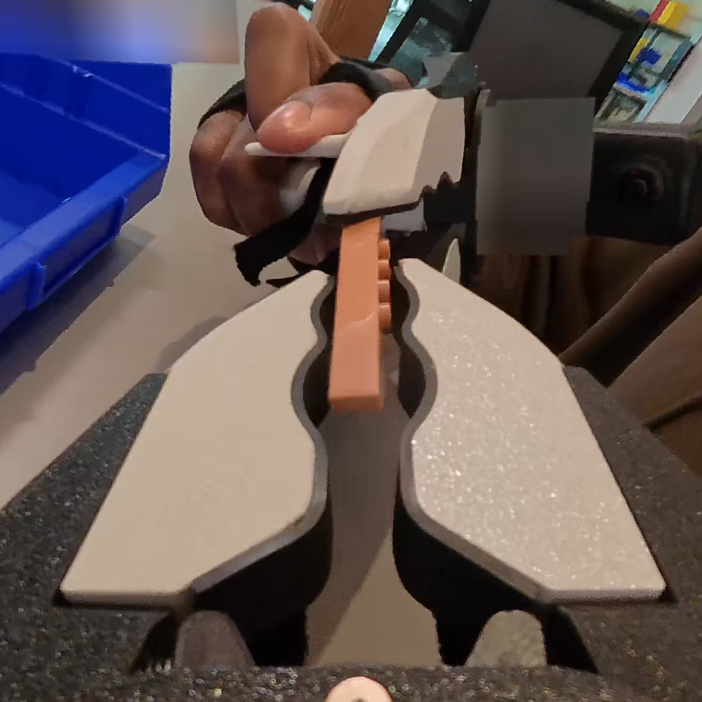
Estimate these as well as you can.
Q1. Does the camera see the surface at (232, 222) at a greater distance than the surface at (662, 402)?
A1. no

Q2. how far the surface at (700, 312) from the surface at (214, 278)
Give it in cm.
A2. roughly 28.1 centimeters

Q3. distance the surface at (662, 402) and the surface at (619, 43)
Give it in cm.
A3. roughly 73.3 centimeters

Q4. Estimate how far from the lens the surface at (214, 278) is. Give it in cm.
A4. roughly 36.3 centimeters

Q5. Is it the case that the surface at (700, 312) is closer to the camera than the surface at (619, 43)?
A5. yes

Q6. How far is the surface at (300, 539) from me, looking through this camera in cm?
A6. roughly 7.1 centimeters

